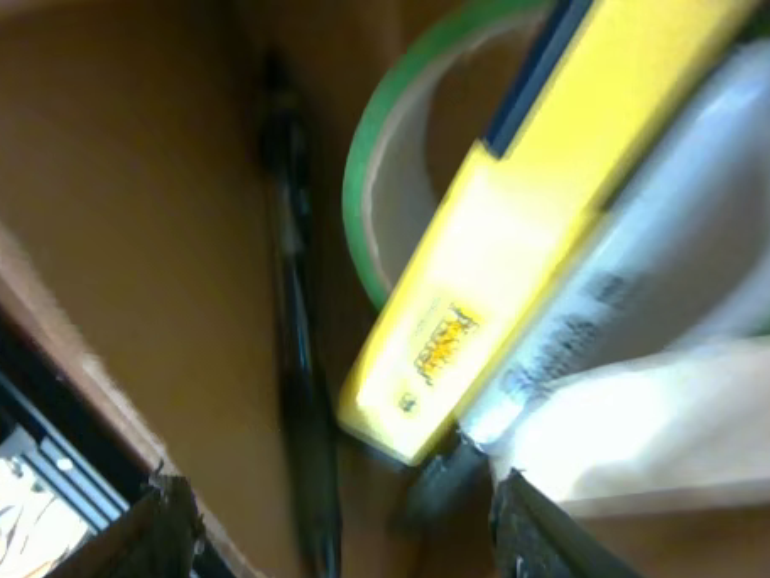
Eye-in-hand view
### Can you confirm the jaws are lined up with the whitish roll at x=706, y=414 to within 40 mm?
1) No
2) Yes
1) No

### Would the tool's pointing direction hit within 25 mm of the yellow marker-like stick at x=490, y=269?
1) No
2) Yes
1) No

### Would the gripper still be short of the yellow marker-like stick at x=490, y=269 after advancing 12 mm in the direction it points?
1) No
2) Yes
2) Yes

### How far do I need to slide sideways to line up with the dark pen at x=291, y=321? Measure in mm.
14 mm left.

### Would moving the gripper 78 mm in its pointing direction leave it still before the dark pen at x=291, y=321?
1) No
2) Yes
1) No

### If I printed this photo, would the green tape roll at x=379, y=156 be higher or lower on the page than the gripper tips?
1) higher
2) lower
1) higher

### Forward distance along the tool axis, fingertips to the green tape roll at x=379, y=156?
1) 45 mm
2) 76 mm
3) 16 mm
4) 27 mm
1) 45 mm

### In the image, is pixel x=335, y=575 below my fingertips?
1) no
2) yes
2) yes

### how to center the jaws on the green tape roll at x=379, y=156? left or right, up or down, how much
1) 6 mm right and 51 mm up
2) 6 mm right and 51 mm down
1) 6 mm right and 51 mm up

